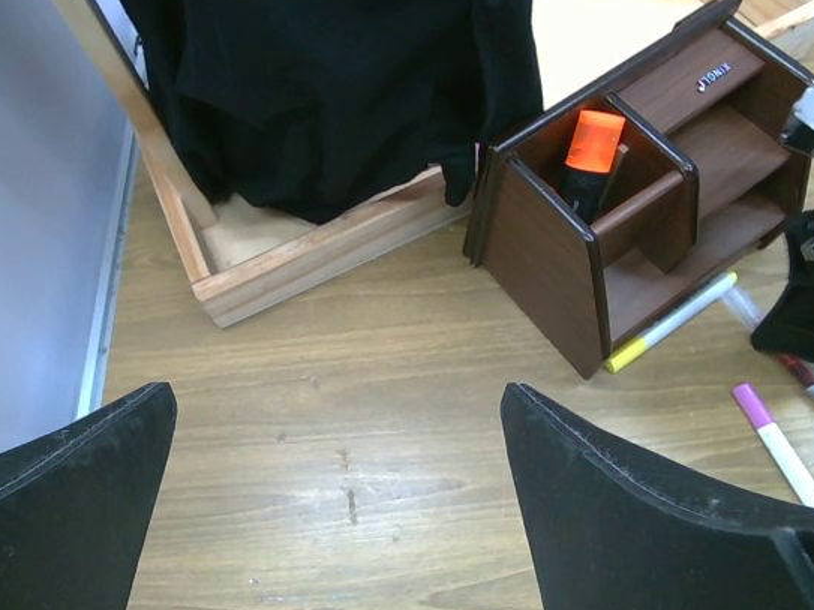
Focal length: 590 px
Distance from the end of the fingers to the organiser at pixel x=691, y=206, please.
300 millimeters
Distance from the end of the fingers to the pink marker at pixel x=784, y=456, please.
376 millimeters
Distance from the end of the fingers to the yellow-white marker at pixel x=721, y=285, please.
397 millimeters
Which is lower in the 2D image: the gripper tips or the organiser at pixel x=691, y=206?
the gripper tips
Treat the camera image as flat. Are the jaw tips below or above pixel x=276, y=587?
above
